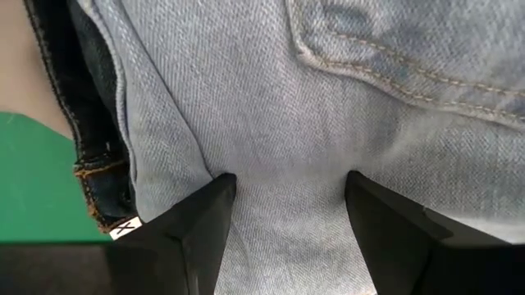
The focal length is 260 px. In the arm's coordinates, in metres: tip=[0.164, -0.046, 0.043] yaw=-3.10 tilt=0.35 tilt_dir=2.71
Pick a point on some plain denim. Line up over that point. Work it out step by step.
Plain denim: pixel (286, 147)
Going straight down, the gripper lands at: (287, 192)
Gap right in the picture ≈ -0.002 m
Gap up in the picture ≈ 0.021 m
Picture right, in the arm's axes = (cos(yaw), sin(yaw)) = (cos(-3.10), sin(-3.10)) = (-0.999, -0.042)
Picture up, in the arm's axes = (-sin(yaw), cos(yaw)) = (0.042, -0.999)
Move = gap right × picture right + gap up × picture up = -0.002 × (-0.999, -0.042) + 0.021 × (0.042, -0.999) = (0.003, -0.021) m
New position = tip + move = (0.164, -0.046) + (0.003, -0.021) = (0.167, -0.067) m
Length of the move = √(0.003² + (-0.021)²) = 0.021 m
Lined up already (within 0.02 m)? 0.021 ≥ 0.02, so no
